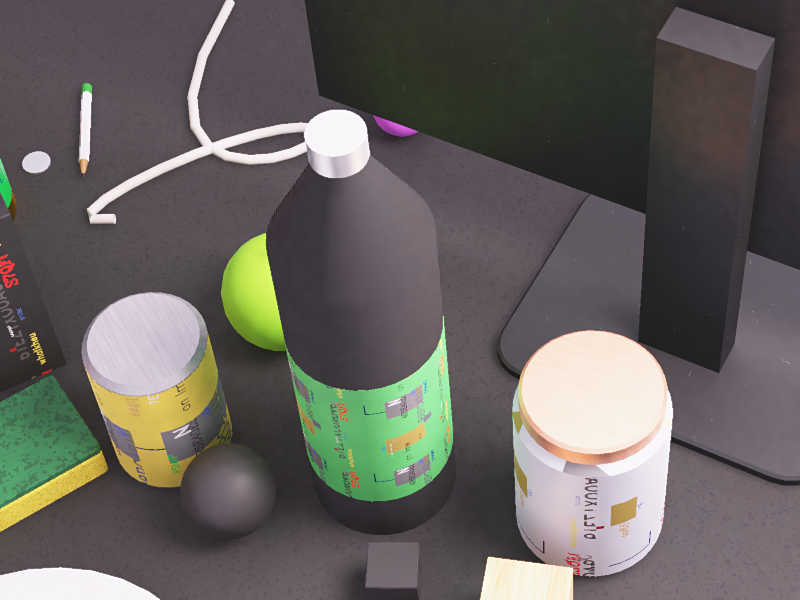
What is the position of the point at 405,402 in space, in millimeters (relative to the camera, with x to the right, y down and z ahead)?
(3, 56, 993)

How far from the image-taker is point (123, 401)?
104.9 cm

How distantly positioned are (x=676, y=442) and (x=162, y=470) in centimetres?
31.4

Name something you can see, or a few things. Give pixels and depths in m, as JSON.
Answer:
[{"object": "pencil", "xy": [85, 127], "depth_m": 1.306}, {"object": "coin", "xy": [36, 162], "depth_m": 1.296}]

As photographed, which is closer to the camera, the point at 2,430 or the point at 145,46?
the point at 2,430

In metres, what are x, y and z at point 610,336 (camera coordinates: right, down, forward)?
(0.116, 0.020, 1.006)

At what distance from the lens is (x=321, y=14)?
1.113 meters

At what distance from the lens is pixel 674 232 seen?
3.461 ft

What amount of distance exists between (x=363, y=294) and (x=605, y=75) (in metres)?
0.215

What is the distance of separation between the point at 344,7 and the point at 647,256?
0.235 metres

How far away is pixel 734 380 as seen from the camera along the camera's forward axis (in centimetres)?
113.4

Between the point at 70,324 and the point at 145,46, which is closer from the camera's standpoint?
the point at 70,324

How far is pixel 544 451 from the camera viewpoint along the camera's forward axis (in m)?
0.983

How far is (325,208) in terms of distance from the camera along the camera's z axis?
89.2 cm

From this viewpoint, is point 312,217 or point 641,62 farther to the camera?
point 641,62

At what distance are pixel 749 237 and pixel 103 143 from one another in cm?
48.6

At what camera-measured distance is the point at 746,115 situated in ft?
3.121

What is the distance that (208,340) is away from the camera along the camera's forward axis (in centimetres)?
106.6
